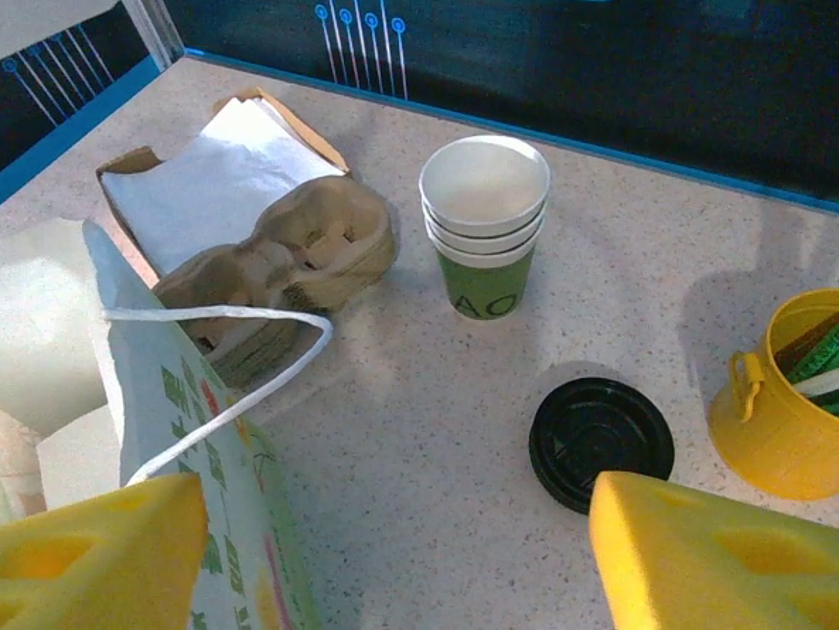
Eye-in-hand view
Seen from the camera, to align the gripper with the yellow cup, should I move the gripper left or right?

right

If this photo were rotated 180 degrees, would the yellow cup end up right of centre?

no

